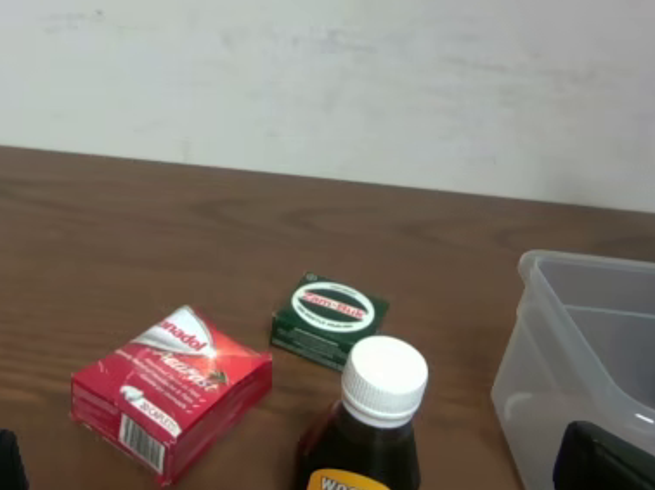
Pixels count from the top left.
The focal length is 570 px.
Query: How much should the end effector move right or left, up or down, and forward or back to get to the dark bottle seen at (x=354, y=482) in centimeters? Tell me briefly.
Result: Roughly 3.1 cm right, 10.5 cm down and 8.9 cm forward.
Query: Tool tip moves 5 cm along its heading. Still short of the white cap seen at (x=385, y=374) afterwards? Answer yes or no.
Result: Yes.
Query: Side of the white cap seen at (x=385, y=374) with respect to the end effector: left or right? Tell me briefly.
Result: The white cap seen at (x=385, y=374)? right.
Query: How far must you still advance to be level with the dark green Zam-Buk ointment box seen at (x=331, y=315) in centimeters? Tell me briefly.
Result: Roughly 24.4 cm ahead of the tips.
Query: How far must the jaws travel forward to reach the level of the red box seen at (x=162, y=395) in centimeters? Tell me briefly.
Result: About 15.0 cm.
Query: sideways move needed to align with the red box seen at (x=162, y=395) in centimeters? Tell me briefly.
Result: Estimate: 5.7 cm left.
Query: Give me the side offset to the dark green Zam-Buk ointment box seen at (x=331, y=315), measured from the fingertips. (in centimeters) Tell me briefly.
Result: It comes to 3.6 cm right.
